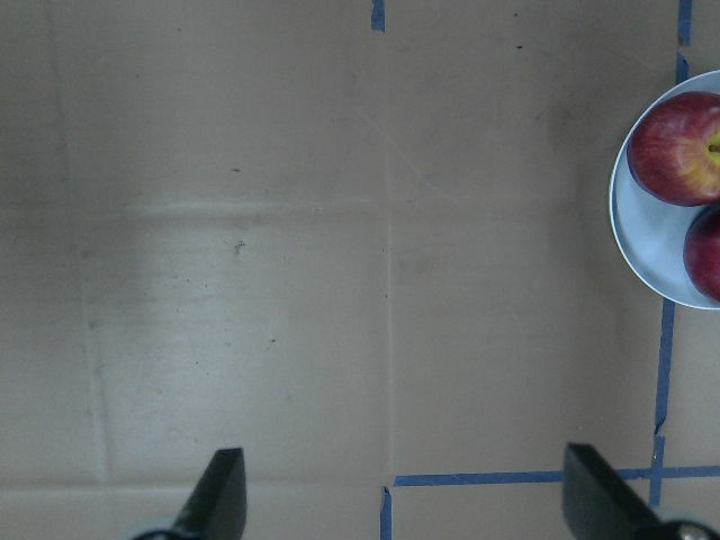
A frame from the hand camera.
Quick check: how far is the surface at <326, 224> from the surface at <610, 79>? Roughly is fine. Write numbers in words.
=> two hundred forty-six millimetres
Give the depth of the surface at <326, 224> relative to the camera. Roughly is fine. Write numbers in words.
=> four hundred eighteen millimetres
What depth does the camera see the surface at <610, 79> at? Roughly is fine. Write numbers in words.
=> four hundred one millimetres
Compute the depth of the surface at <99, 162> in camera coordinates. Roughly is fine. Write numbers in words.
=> four hundred ten millimetres
